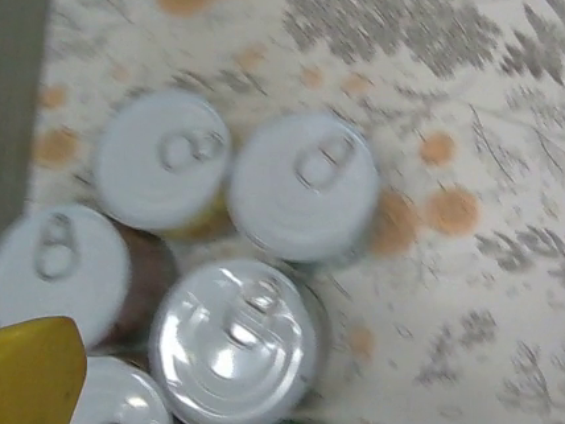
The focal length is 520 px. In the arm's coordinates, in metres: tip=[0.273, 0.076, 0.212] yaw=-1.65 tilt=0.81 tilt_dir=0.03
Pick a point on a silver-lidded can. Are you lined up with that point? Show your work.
Silver-lidded can: pixel (120, 418)
Spot straight below the gripper: (381, 341)
Offset right in the picture ≈ -0.113 m
Offset up in the picture ≈ -0.030 m
Picture right, in the arm's axes = (cos(yaw), sin(yaw)) = (cos(-1.65), sin(-1.65)) = (-0.079, -0.997)
Picture up, in the arm's axes = (-sin(yaw), cos(yaw)) = (0.997, -0.079)
Move = offset right · picture right + offset up · picture up = -0.113 · (-0.079, -0.997) + (-0.030) · (0.997, -0.079) = (-0.021, 0.115) m
New position = tip + move = (0.273, 0.076) + (-0.021, 0.115) = (0.252, 0.191) m
Distance to move = √((-0.021)² + 0.115²) = 0.117 m
Lined up (within 0.02 m)? 0.117 ≥ 0.02, so no
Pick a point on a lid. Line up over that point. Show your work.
Lid: pixel (305, 184)
Spot straight below the gripper: (381, 341)
Offset right in the picture ≈ -0.031 m
Offset up in the picture ≈ 0.073 m
Picture right, in the arm's axes = (cos(yaw), sin(yaw)) = (cos(-1.65), sin(-1.65)) = (-0.079, -0.997)
Picture up, in the arm's axes = (-sin(yaw), cos(yaw)) = (0.997, -0.079)
Move = offset right · picture right + offset up · picture up = -0.031 · (-0.079, -0.997) + 0.073 · (0.997, -0.079) = (0.075, 0.025) m
New position = tip + move = (0.273, 0.076) + (0.075, 0.025) = (0.348, 0.101) m
Distance to move = √(0.075² + 0.025²) = 0.079 m
Lined up before the move (within 0.02 m)? 0.079 ≥ 0.02, so no
